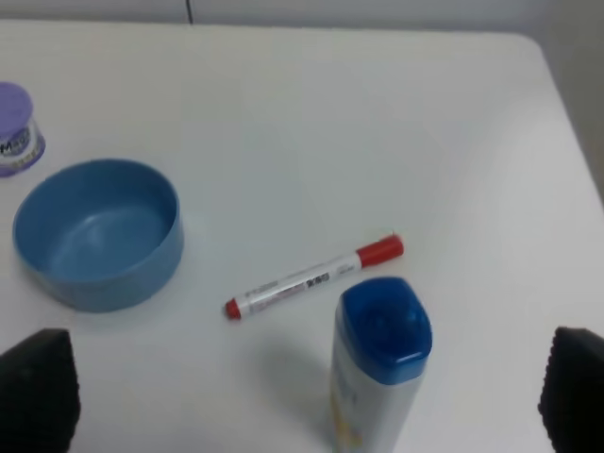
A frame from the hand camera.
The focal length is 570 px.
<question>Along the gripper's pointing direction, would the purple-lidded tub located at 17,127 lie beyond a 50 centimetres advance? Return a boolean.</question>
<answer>False</answer>
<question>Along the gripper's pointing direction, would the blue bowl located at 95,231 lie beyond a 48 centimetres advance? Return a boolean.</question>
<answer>False</answer>
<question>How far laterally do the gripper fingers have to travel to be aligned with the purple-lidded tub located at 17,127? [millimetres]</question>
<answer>229 millimetres left</answer>
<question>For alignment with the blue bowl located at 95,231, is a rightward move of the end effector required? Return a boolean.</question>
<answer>False</answer>
